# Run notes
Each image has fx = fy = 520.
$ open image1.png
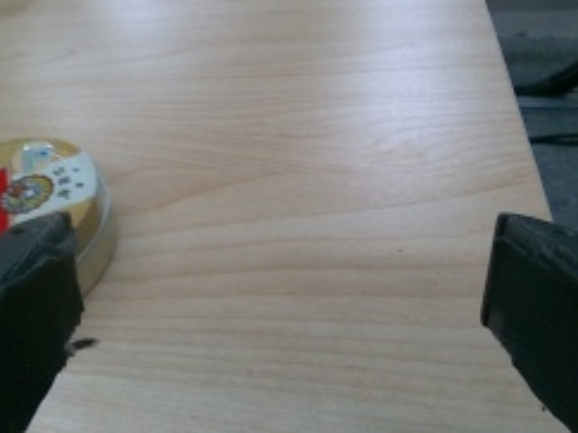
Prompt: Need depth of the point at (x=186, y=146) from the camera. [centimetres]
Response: 20.6 cm

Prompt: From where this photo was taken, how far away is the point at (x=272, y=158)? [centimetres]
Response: 19.8 cm

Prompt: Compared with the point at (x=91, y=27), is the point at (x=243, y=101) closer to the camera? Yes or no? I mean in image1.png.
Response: yes

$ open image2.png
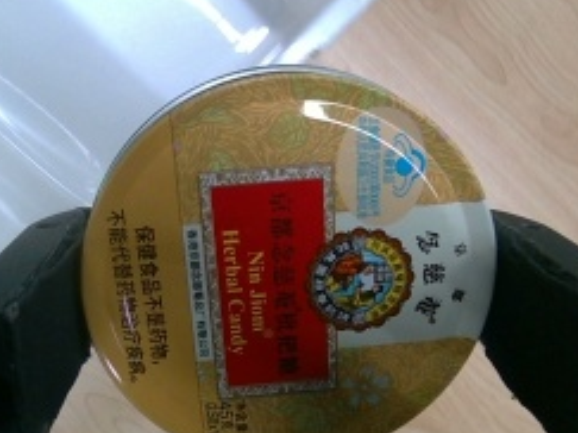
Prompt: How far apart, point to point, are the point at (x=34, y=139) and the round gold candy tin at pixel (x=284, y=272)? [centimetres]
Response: 21.1 cm

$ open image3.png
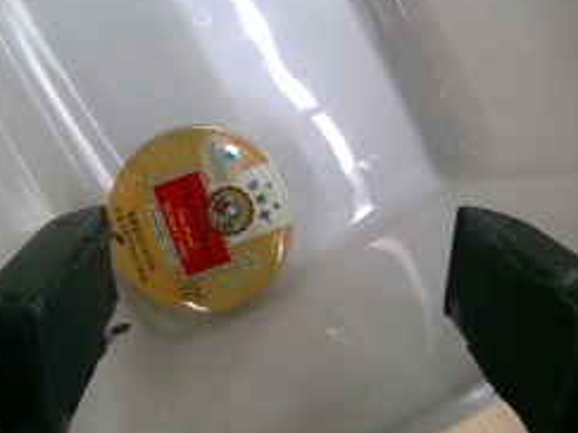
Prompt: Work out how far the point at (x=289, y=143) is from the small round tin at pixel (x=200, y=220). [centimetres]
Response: 5.4 cm

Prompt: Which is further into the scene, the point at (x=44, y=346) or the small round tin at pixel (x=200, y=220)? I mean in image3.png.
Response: the small round tin at pixel (x=200, y=220)

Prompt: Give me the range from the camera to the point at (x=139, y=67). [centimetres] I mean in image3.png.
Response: 20.2 cm

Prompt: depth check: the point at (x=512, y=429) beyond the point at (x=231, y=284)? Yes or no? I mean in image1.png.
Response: no

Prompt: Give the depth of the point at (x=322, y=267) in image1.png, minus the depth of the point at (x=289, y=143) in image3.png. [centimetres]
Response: -5.5 cm

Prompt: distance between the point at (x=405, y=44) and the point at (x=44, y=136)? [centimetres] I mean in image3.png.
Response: 15.2 cm

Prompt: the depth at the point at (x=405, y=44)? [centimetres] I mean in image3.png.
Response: 21.7 cm

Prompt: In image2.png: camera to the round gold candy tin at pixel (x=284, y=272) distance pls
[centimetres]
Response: 8.2 cm

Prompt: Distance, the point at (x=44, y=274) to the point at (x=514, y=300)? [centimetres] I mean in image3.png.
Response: 7.1 cm

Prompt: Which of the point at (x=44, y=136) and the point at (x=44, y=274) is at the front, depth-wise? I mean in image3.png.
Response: the point at (x=44, y=274)

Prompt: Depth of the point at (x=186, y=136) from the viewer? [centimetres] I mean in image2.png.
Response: 7.5 cm

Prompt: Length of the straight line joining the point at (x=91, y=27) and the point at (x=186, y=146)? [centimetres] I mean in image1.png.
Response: 14.3 cm

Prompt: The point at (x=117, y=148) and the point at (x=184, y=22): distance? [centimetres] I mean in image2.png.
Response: 7.0 cm

